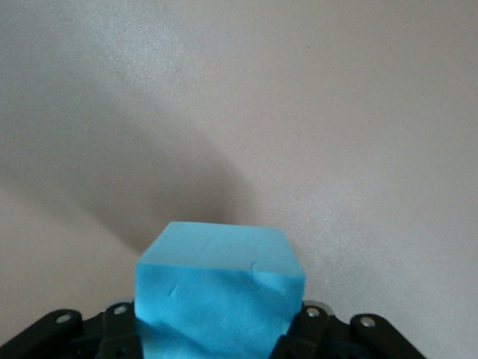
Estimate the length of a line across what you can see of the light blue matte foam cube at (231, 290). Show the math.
Physical size ≈ 6.1 cm
Edge pixels: (136, 290), (303, 290)
Apparent size = 303 − 136 = 167 px
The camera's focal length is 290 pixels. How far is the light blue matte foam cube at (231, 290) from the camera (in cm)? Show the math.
Distance = focal length × physical size / apparent size = 290 × 6.1 / 167 = 10.6 cm
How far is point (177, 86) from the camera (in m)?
0.191
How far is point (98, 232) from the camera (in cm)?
20.2
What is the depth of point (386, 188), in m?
0.212
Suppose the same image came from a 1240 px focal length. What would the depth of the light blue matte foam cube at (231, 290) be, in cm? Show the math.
Distance = focal length × physical size / apparent size = 1240 × 6.1 / 167 = 45.3 cm
